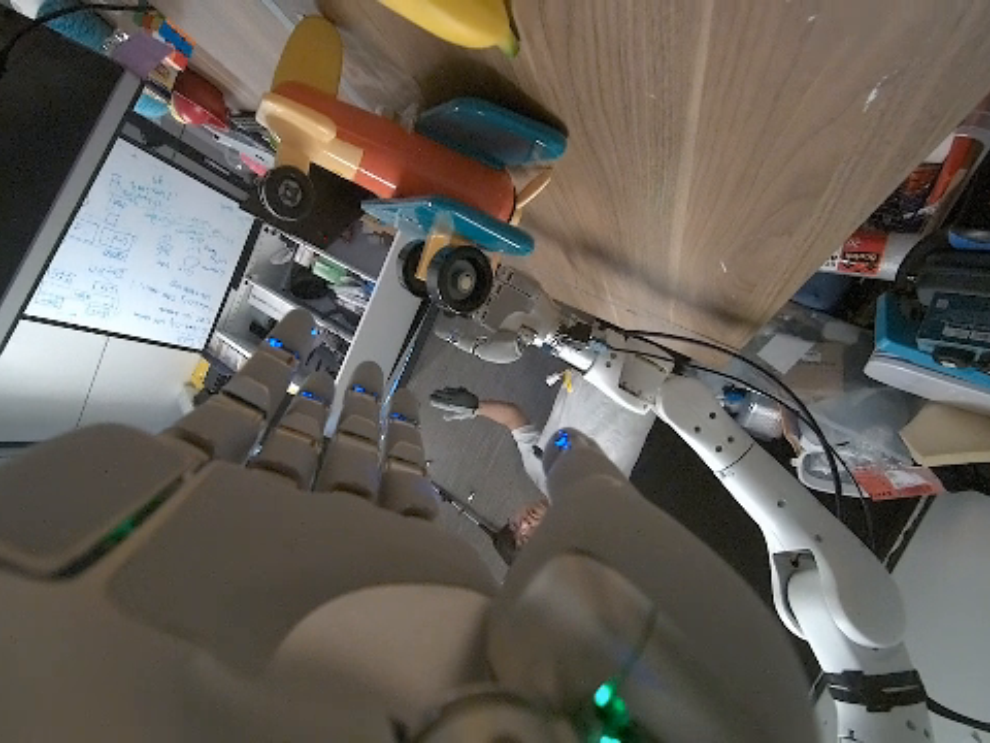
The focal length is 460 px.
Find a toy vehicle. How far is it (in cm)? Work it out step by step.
Position in the image: (432, 172)
Opposite edges: (260, 105), (519, 227)
Size in the image = √((519 − 260)² + (227 − 105)²) = 286 px
True size ≈ 25.0 cm
Distance from the camera = focal length × true size ÷ size in the image = 460 × 25.0 ÷ 286 = 40.2 cm
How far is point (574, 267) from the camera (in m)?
0.730
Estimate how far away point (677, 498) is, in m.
1.909
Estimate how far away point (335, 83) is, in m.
0.383
